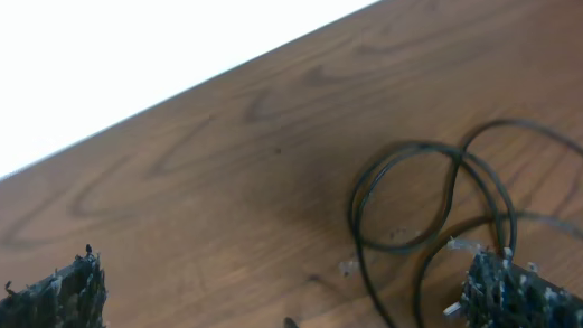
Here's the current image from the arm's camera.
<question>In this image, is pixel (336, 325) over 500 mm away from the camera? Write 1 for yes and 0 for no.</question>
<answer>0</answer>
<question>In this image, is pixel (280, 255) over 200 mm away from the camera? Write 1 for yes and 0 for no.</question>
<answer>1</answer>
<question>In this image, is pixel (264, 48) over 200 mm away from the camera? Write 1 for yes and 0 for no.</question>
<answer>1</answer>
<question>In this image, is pixel (477, 318) over 200 mm away from the camera? Write 1 for yes and 0 for no.</question>
<answer>0</answer>
<question>In this image, is pixel (235, 91) over 200 mm away from the camera? Write 1 for yes and 0 for no.</question>
<answer>1</answer>
<question>In this image, is pixel (560, 141) over 180 mm away from the camera? Write 1 for yes and 0 for no.</question>
<answer>1</answer>
